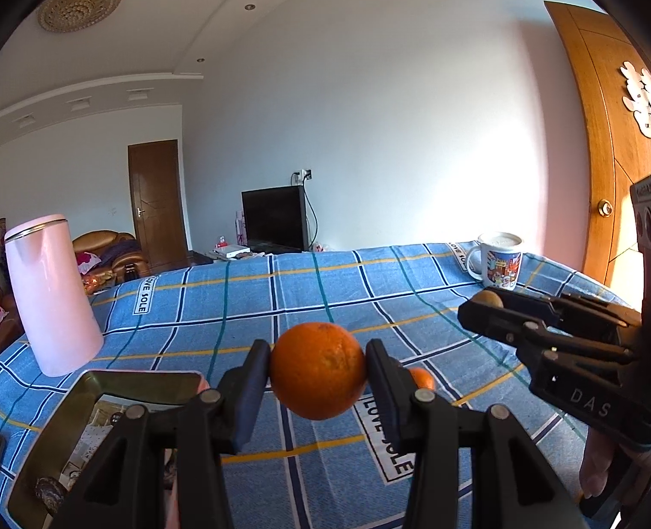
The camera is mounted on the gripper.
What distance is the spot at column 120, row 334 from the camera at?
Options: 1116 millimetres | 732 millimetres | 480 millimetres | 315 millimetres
315 millimetres
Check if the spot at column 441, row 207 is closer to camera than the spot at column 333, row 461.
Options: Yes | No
No
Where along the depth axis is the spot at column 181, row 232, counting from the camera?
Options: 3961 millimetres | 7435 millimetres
3961 millimetres
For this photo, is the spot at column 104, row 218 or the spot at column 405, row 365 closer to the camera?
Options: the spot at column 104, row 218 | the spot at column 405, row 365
the spot at column 405, row 365
